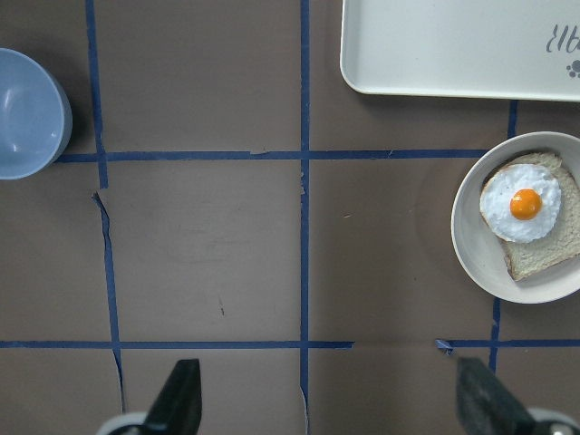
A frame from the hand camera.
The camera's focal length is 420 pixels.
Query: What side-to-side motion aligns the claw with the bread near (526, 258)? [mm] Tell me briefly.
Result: Something like 264 mm right.
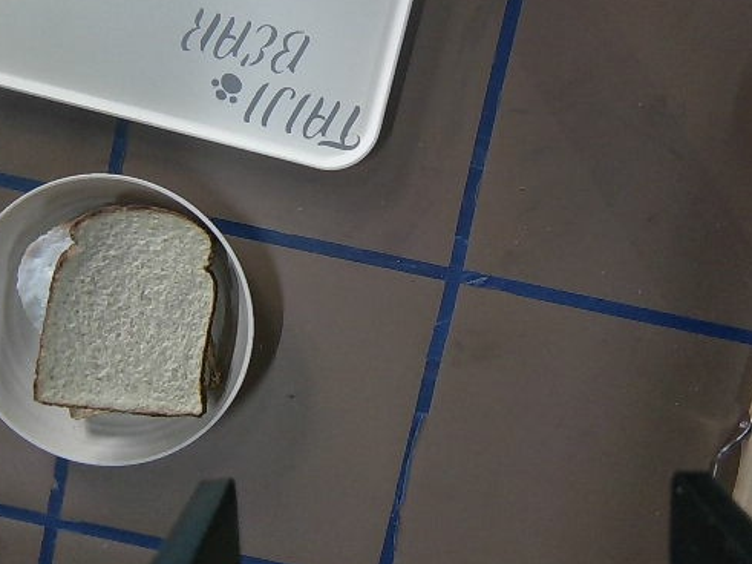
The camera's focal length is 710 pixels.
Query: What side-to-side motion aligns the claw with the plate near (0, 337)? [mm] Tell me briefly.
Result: Something like 290 mm left.
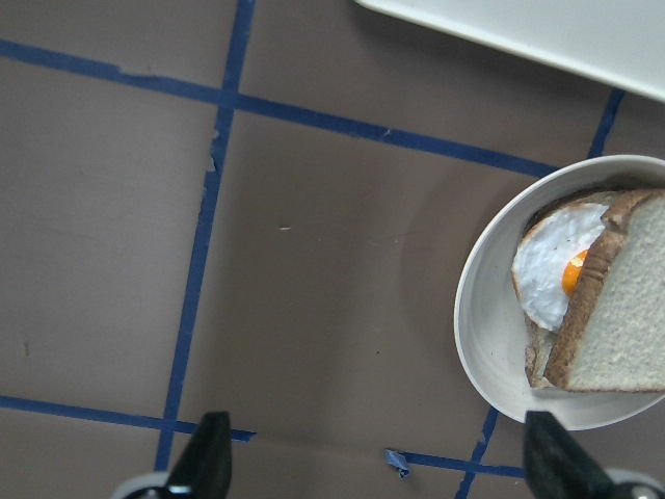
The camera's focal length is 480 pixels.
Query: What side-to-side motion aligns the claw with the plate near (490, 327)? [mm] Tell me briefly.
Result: Something like 99 mm right.
